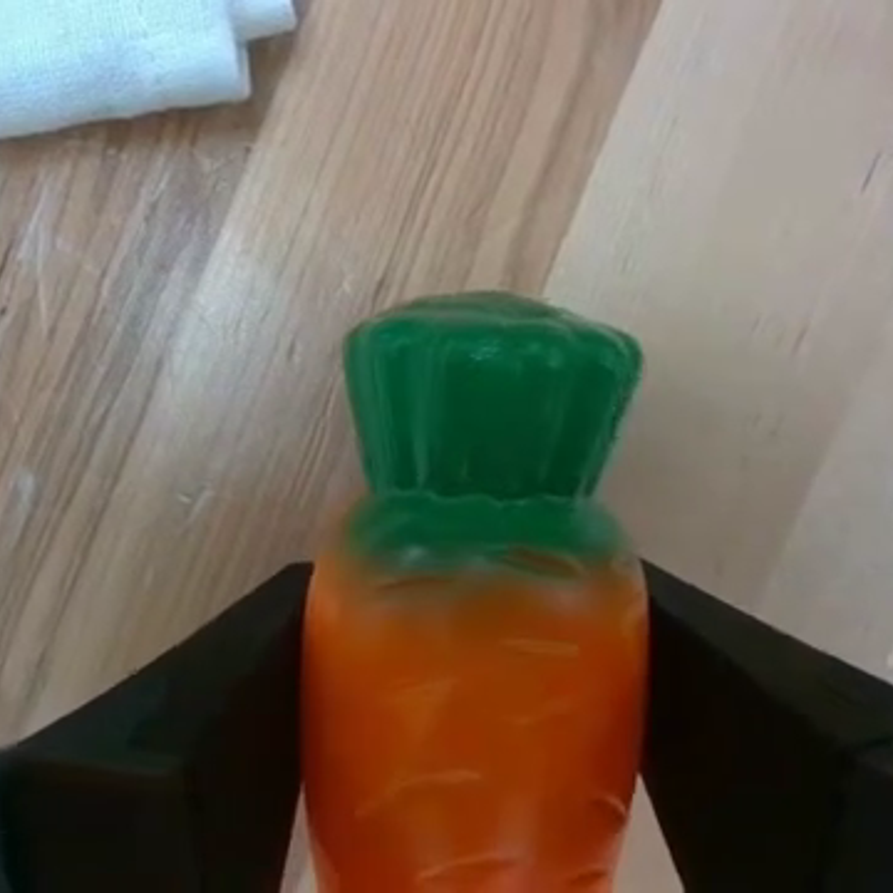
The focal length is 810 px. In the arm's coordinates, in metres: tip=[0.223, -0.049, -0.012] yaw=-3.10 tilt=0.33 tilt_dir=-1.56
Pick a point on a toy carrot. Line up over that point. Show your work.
Toy carrot: pixel (477, 623)
Spot straight below the gripper: (456, 595)
Error right in the image ~ 0.000 m
Error up in the image ~ 0.002 m
Image right, in the arm's axes = (cos(yaw), sin(yaw)) = (cos(-3.10), sin(-3.10)) = (-0.999, -0.042)
Image up, in the arm's axes = (-sin(yaw), cos(yaw)) = (0.042, -0.999)
Move = error right * image right + error up * image up = 0.000 * (-0.999, -0.042) + 0.002 * (0.042, -0.999) = (0.000, -0.002) m
Goal = tip + move = (0.223, -0.049) + (0.000, -0.002) = (0.223, -0.051) m
Length of the move = sqrt(0.000**2 + (-0.002)**2) = 0.002 m
Lined up already (within 0.02 m)? 0.002 < 0.02, so yes
